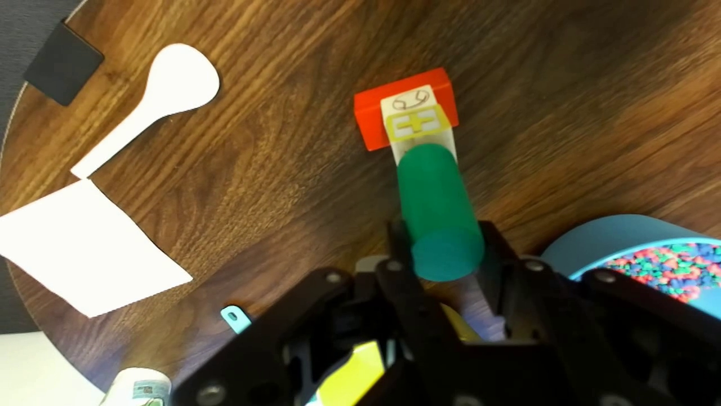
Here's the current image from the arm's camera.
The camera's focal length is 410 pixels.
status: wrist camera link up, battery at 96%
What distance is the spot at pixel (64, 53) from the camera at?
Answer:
Roughly 250 mm.
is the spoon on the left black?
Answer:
No, the spoon on the left is white.
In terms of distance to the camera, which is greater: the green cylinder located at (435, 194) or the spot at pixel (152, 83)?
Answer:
The spot at pixel (152, 83) is deeper.
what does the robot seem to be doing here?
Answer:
It seems to be stacking or lining up small colored blocks with the gripper.
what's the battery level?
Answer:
The battery is at 96%.
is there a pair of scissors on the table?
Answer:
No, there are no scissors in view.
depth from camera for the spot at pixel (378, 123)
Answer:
Looks like 253 mm.
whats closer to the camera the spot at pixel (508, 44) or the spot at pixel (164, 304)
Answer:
Going with the spot at pixel (508, 44).
